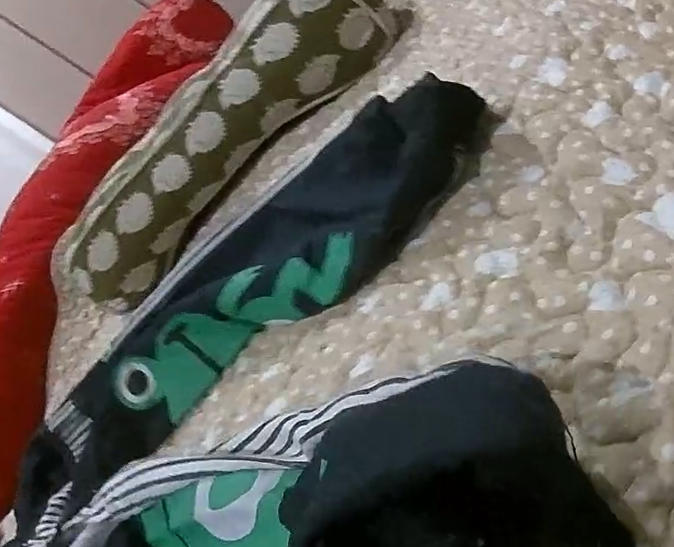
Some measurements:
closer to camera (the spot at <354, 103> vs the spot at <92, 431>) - The spot at <92, 431>.
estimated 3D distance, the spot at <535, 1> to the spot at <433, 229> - 17.2 cm.
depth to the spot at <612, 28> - 19.7 cm.
